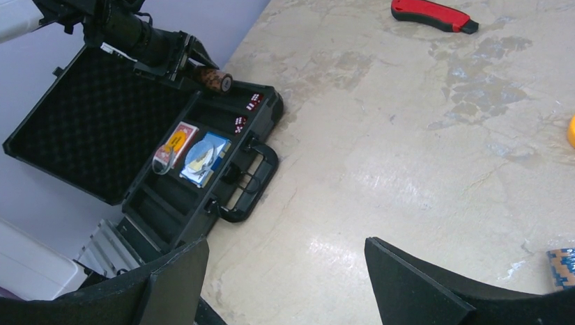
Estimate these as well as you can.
Comparing the point at (410,88) and the point at (191,113), the more distant object is the point at (191,113).
In this image, the depth of the point at (61,177) is roughly 56.0cm.
In this image, the depth of the point at (379,217) is roughly 38.2cm.
From where the picture was taken, the point at (515,223) is about 30.6cm away.
The point at (261,13) is at a depth of 79.4cm.
